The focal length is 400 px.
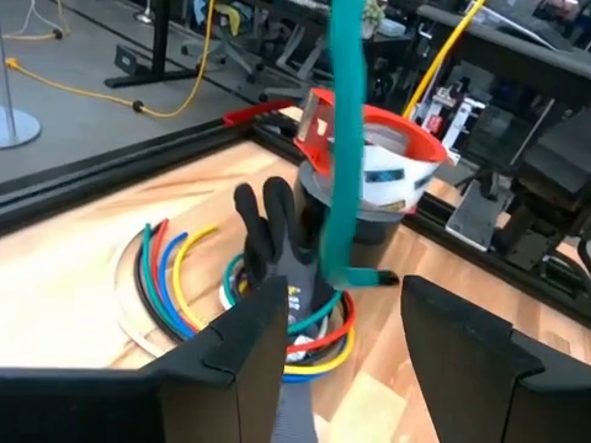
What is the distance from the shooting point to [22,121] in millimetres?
1948

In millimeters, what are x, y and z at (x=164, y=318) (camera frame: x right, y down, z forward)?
(-90, 67, 274)

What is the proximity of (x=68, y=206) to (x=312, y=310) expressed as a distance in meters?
0.229

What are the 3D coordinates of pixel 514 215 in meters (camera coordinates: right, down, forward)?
(0.240, -0.006, 0.435)

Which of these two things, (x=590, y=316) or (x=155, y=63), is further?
(x=155, y=63)

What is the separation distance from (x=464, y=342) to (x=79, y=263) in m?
0.301

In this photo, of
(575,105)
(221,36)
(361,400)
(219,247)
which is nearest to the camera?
(361,400)

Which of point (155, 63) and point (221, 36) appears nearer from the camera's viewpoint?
point (155, 63)

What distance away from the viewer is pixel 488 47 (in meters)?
0.732

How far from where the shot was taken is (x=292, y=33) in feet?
9.401

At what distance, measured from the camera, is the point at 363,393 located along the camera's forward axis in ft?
0.911

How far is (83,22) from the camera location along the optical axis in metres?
3.456

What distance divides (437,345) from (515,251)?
1.340ft

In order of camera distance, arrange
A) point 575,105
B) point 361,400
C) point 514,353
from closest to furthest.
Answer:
point 514,353 → point 361,400 → point 575,105

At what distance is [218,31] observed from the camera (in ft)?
10.835

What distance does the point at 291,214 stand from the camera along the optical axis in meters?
0.319

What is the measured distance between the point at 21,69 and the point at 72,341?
111.93 inches

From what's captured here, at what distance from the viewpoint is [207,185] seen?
430 millimetres

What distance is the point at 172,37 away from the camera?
138.93 inches

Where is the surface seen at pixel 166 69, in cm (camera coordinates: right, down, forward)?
(-97.0, -114.4, 301.2)

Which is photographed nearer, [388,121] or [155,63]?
[388,121]

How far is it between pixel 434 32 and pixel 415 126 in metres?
0.546

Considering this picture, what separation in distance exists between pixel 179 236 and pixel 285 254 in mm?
106
